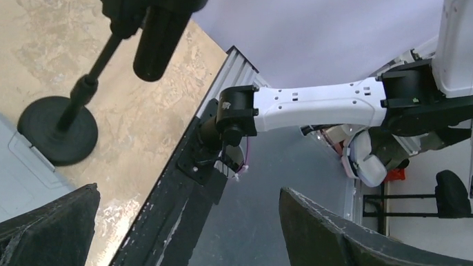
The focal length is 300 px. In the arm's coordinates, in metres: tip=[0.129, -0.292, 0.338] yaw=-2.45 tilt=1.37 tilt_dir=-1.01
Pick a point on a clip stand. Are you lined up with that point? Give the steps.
Clip stand: at (57, 124)
Where the gripper would land if lowered straight down: (56, 257)
Gap right in the image ≈ -0.043 m
Gap up in the image ≈ 0.169 m
Image right, in the arm's axes = (cos(yaw), sin(yaw)) = (cos(-2.45), sin(-2.45)) = (-0.770, -0.638)
Image up, in the arm's axes = (-sin(yaw), cos(yaw)) = (0.638, -0.770)
Move = gap right × image right + gap up × image up = -0.043 × (-0.770, -0.638) + 0.169 × (0.638, -0.770) = (0.141, -0.103) m
Target = tip + move = (0.129, -0.292) + (0.141, -0.103) = (0.270, -0.395) m
Length of the move = √(0.141² + (-0.103)²) = 0.175 m
Lined up (within 0.02 m)? 0.175 ≥ 0.02, so no
